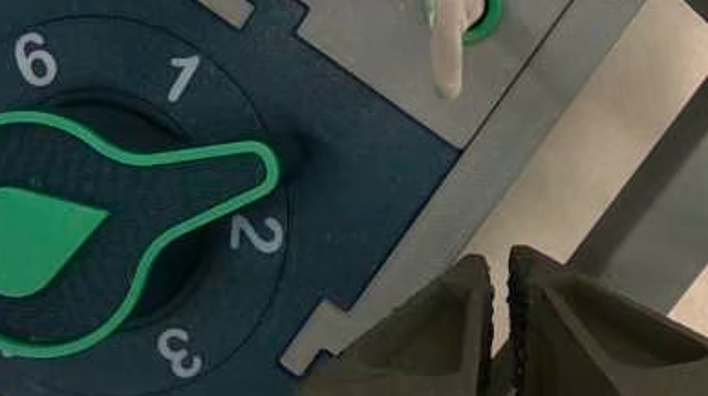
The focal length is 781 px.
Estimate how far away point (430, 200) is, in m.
0.141
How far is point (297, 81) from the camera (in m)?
0.140
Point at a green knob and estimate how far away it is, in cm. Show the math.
Position in the image: (50, 235)
Endpoints: (76, 353), (104, 140)
Span in pixels = sqrt((104 - 76)^2 + (353 - 140)^2) = 215 px
Real span: about 3.6 cm
Depth = focal length * real span / span in pixels = 781 * 3.6 / 215 = 13.1 cm
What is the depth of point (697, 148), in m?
0.135
